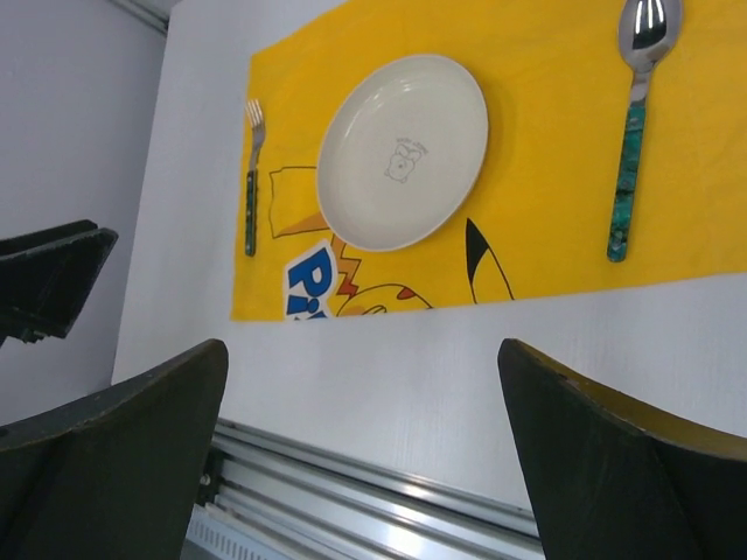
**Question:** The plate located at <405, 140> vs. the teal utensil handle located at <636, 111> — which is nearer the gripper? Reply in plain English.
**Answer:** Pretty sure it's the teal utensil handle.

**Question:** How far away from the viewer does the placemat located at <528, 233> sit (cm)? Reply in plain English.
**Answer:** About 37.7 centimetres from the camera.

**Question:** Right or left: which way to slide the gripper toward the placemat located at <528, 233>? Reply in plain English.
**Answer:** From what I can see, right.

